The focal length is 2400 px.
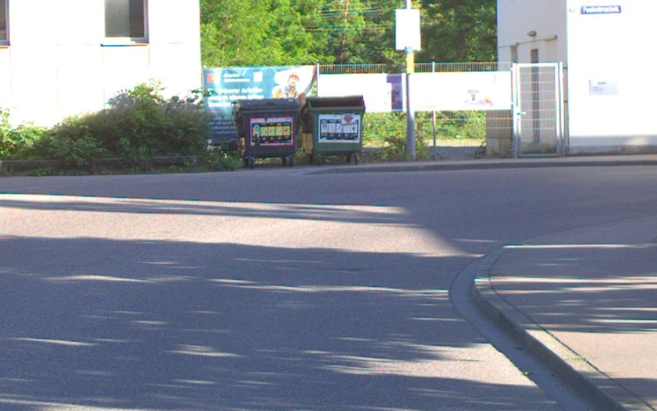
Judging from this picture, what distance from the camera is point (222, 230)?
87.8 feet

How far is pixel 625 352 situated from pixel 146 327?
146 inches

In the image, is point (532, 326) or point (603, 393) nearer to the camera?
point (603, 393)

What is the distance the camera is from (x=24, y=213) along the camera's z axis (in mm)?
29794

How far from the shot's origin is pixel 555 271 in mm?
19509

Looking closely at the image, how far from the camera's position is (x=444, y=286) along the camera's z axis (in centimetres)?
1962

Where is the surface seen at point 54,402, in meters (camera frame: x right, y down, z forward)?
(-1.38, 0.99, 12.02)

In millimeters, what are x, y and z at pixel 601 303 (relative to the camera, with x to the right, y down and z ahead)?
(1871, 669, 16540)

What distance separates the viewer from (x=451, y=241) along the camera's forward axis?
25.1 meters

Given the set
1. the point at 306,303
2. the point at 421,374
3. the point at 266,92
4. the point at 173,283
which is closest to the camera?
the point at 421,374

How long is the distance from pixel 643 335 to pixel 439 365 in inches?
53.0

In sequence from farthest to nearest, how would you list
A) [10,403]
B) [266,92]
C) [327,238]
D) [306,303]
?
1. [266,92]
2. [327,238]
3. [306,303]
4. [10,403]

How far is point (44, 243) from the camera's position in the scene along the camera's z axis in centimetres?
2460

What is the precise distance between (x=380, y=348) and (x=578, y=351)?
155 centimetres

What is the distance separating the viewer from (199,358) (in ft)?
46.2

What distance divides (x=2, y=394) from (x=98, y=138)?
37132mm

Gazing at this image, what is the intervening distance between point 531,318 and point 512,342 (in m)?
0.55

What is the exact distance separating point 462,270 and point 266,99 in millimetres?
28851

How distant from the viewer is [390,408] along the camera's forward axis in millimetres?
11923

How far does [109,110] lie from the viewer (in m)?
49.6

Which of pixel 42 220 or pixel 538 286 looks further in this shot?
pixel 42 220

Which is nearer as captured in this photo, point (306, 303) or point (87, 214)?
point (306, 303)

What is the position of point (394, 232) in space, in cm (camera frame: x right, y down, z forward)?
(74, 30, 2668)
